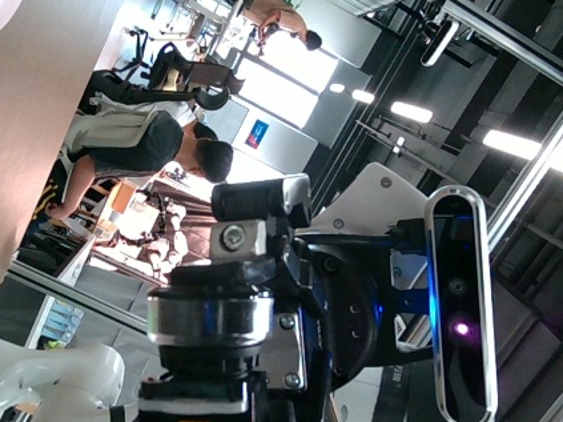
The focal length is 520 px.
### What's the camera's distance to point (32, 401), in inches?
Point (32, 401) sits about 30.4 inches away.

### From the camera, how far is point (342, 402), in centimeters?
Estimated at 34.7 centimeters.

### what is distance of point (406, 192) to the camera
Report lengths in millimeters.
That's 300 millimeters.

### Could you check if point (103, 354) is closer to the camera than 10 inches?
no

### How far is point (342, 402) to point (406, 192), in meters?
Close to 0.151 meters.

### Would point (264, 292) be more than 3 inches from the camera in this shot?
yes

